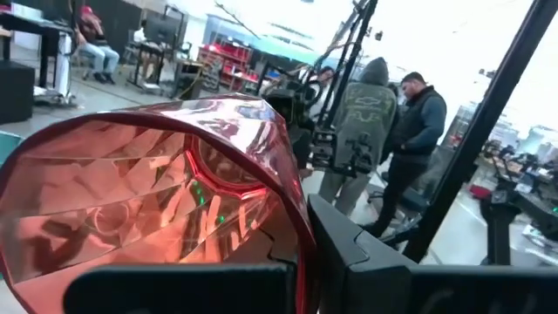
Operator: Let me know the depth of point (301, 139). Tell me briefly.
Robot: From the lens, point (301, 139) is about 0.43 m away.
Operator: Give the depth of point (412, 196) relative to the camera. Tell me briefly.
Robot: Point (412, 196) has a depth from the camera of 2.79 m.
Operator: So how far away from us is point (59, 68) in this picture? Use a full sentence.
Robot: From the look of it, point (59, 68) is 3.55 m from the camera.
Operator: Camera-to-point (10, 126) range? Tell me briefly.
Robot: Point (10, 126) has a depth from the camera of 2.82 m.
Operator: Which of point (105, 30) or point (311, 165) is the shorter distance from the camera? Use a full sentence.
Robot: For point (105, 30) versus point (311, 165), closer to the camera is point (311, 165).
Operator: Checking: how far is point (191, 276) from my camera right now? Tell me briefly.
Robot: In camera coordinates, point (191, 276) has a depth of 0.03 m.
Operator: Can you estimate how far point (10, 126) is from point (191, 276)? Use a full sentence.
Robot: Measured point to point, point (191, 276) and point (10, 126) are 3.91 m apart.
